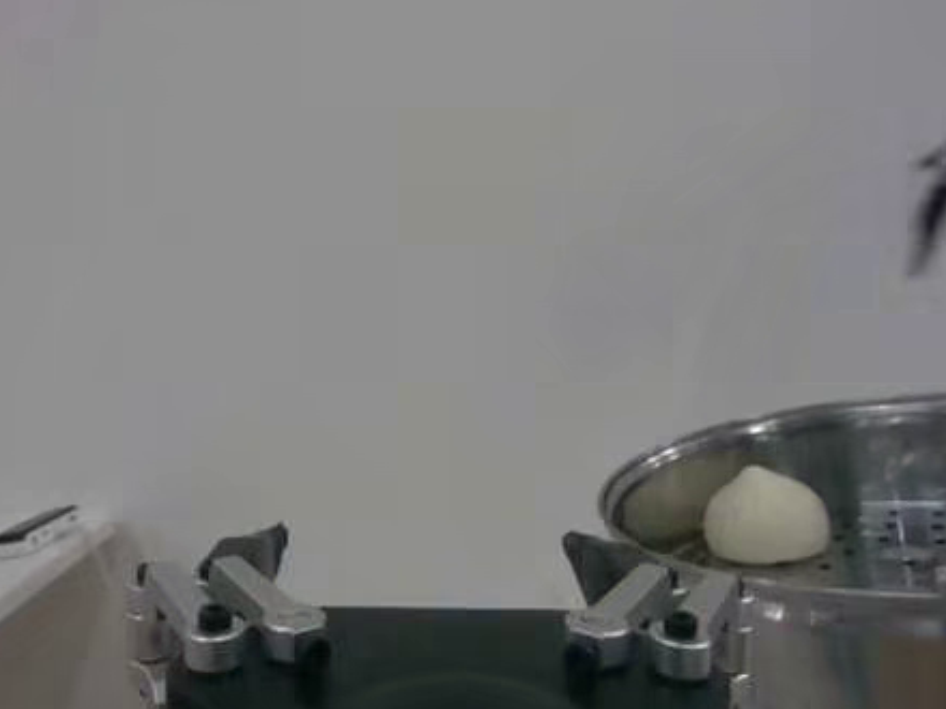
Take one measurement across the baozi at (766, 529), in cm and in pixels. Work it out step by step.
Physical span: about 6.2 cm
Edges: (766, 469), (766, 563)
Apparent span = 563 - 469 = 94 px
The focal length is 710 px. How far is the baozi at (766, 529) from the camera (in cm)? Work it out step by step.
Distance = focal length * physical span / apparent span = 710 * 6.2 / 94 = 46.8 cm
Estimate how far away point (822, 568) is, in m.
0.428
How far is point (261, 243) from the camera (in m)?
0.705
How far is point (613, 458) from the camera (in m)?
0.699
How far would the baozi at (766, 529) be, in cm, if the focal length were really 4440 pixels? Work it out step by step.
Distance = focal length * physical span / apparent span = 4440 * 6.2 / 94 = 292.9 cm
